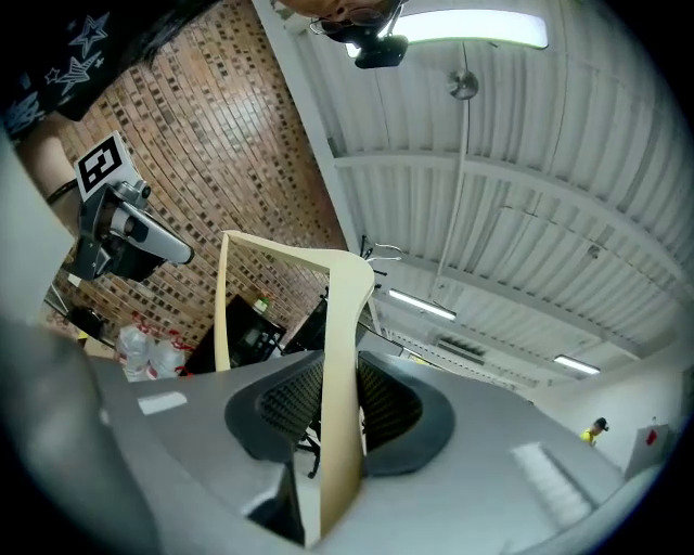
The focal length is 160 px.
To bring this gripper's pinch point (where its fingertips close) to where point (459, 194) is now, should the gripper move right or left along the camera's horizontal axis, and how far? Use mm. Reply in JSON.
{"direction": "right", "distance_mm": 1169}

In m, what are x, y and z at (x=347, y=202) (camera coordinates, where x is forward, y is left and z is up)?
(2.318, -0.045, 1.056)

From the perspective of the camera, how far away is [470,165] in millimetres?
1084

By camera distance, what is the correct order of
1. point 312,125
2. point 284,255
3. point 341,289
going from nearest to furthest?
point 341,289 → point 284,255 → point 312,125

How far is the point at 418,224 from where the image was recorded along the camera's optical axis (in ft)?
6.646

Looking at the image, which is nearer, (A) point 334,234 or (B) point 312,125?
(B) point 312,125

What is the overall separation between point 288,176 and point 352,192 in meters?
1.009

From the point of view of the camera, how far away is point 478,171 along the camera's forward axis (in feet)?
3.537

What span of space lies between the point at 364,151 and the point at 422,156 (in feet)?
1.986

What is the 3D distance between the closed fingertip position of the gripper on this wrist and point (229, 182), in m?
1.387

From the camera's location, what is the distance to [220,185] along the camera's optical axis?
0.914 m

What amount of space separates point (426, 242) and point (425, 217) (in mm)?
461

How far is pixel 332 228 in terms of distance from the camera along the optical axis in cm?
216.3

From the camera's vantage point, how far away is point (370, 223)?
2.499 metres

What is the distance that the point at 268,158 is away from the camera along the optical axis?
1.131 metres

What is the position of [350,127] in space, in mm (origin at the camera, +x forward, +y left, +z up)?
(1327, -63, 1472)

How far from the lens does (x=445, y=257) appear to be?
2186 millimetres

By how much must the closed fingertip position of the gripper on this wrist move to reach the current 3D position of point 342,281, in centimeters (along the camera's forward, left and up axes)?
(3.9, -0.5, 4.6)

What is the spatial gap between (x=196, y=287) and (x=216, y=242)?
375 millimetres

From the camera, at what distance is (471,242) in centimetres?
174.6

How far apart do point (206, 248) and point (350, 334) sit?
133.9 centimetres

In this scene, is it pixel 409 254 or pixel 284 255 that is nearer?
pixel 284 255

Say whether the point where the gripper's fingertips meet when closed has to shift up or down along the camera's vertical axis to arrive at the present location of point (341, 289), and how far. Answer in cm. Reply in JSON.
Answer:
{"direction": "up", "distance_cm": 3.9}

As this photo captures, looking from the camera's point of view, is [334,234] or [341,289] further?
[334,234]

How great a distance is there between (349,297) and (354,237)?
2.669 meters

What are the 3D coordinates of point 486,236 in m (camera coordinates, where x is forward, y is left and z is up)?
(1.550, -1.671, 0.428)

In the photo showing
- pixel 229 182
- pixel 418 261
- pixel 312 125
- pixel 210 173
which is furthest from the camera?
pixel 418 261
